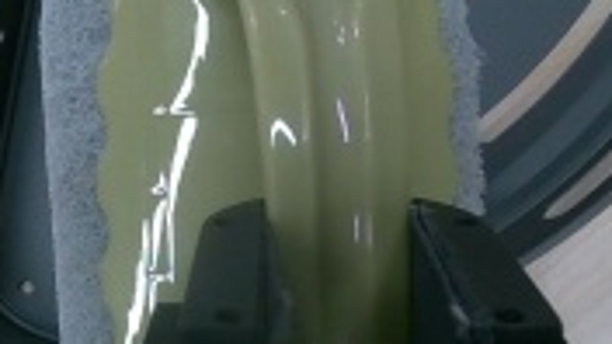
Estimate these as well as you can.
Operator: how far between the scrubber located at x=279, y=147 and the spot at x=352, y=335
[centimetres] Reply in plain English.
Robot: The distance separating the scrubber located at x=279, y=147 and the spot at x=352, y=335 is roughly 2.6 centimetres.
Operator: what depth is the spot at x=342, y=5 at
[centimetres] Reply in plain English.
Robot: The camera is separated from the spot at x=342, y=5 by 9.8 centimetres.
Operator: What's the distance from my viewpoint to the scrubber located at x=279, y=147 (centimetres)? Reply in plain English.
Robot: The distance from the camera to the scrubber located at x=279, y=147 is 9.5 centimetres.
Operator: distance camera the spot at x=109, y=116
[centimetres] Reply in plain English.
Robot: Relative to the camera, the spot at x=109, y=116 sits at a depth of 10.7 centimetres.
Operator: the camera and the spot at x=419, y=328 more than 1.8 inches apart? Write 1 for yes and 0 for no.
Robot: 1
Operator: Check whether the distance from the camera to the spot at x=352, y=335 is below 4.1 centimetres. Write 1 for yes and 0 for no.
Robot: 0
